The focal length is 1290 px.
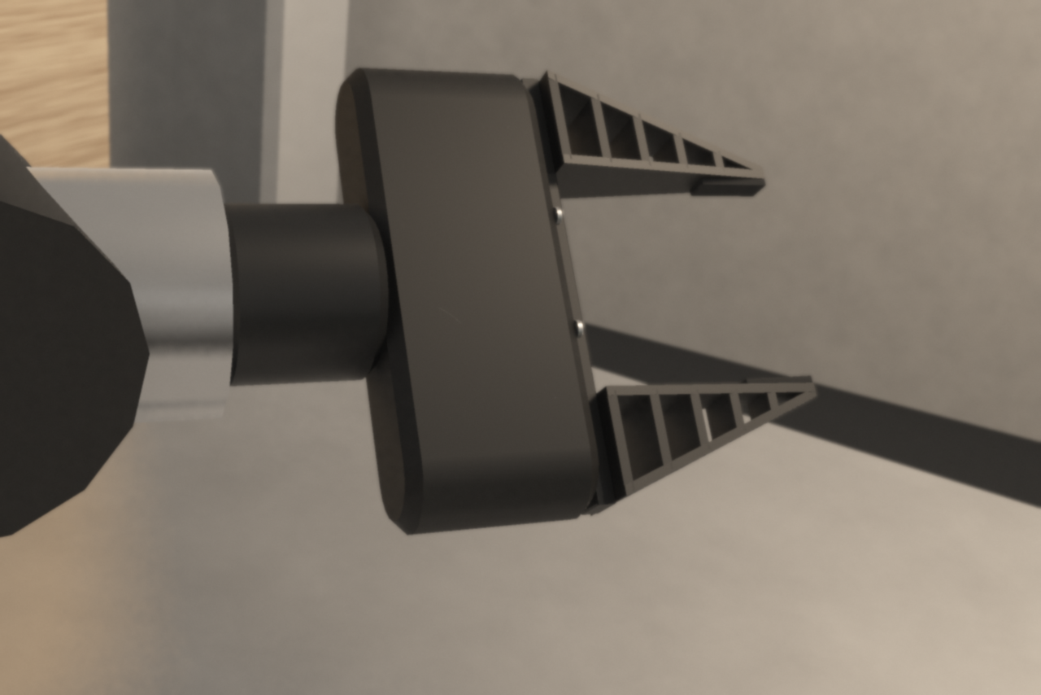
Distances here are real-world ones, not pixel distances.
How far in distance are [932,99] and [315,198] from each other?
1104 millimetres

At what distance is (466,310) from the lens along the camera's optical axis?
1.111ft

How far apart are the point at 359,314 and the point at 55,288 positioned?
0.249 ft

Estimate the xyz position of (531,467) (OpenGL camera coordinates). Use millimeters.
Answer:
(3, -31, -330)

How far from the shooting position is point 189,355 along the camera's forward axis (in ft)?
0.99

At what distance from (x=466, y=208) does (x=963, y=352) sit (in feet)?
6.72

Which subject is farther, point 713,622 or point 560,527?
point 560,527

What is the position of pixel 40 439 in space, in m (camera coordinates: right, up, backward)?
(-0.108, -0.021, -0.290)

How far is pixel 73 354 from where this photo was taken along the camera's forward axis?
0.937ft

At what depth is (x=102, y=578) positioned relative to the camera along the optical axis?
56.4 cm

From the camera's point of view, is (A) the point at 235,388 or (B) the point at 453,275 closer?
(B) the point at 453,275

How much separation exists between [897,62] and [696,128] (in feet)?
1.17

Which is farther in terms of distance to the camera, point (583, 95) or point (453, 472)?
point (583, 95)

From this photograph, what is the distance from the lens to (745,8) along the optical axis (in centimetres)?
216.8

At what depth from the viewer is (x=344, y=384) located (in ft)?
2.49

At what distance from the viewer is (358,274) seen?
0.32 m

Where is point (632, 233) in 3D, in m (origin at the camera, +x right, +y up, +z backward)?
(0.207, 0.210, -2.386)

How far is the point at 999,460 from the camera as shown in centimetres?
216.4

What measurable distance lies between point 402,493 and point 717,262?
6.782ft

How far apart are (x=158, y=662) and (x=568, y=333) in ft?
0.88

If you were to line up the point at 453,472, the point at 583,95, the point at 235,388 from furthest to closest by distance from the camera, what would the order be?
1. the point at 235,388
2. the point at 583,95
3. the point at 453,472

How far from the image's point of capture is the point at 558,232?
368mm

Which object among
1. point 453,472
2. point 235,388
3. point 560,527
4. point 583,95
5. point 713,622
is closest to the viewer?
point 453,472
